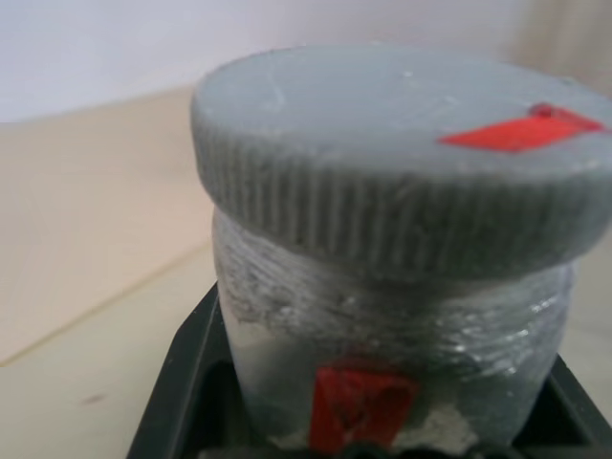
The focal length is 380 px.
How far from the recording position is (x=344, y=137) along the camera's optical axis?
5.8 centimetres

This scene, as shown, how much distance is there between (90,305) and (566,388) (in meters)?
0.240

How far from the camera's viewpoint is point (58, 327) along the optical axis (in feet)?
0.697

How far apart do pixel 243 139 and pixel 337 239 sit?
0.021 m

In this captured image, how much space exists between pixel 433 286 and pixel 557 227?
2.2cm

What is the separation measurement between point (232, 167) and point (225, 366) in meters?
0.033

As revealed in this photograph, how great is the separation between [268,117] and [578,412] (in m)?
0.070

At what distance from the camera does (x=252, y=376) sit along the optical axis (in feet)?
0.198

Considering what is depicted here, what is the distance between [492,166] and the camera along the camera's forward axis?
0.054 m

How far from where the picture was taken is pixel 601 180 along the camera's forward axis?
0.201 feet

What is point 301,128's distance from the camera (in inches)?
2.32

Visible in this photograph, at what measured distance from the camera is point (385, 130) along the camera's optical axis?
0.201 ft

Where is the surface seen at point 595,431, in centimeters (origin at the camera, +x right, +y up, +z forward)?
(4.5, -3.1, 5.8)

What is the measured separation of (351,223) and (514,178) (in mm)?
24

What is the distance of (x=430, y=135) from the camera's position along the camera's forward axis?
2.36 inches

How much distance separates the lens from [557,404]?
0.063 metres

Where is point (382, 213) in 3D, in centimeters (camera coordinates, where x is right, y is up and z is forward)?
(1.1, 0.2, 5.4)

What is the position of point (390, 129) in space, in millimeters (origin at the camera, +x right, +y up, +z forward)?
(14, 17, 61)
